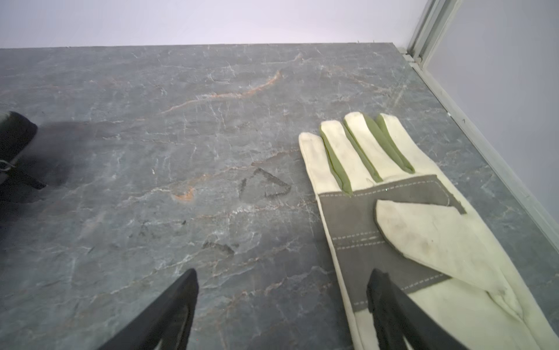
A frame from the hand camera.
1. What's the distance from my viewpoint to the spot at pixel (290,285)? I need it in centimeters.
Approximately 14.4 cm
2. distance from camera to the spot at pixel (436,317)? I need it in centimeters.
Approximately 12.2 cm
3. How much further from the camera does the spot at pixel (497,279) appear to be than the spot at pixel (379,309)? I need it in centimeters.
Approximately 3.8 cm
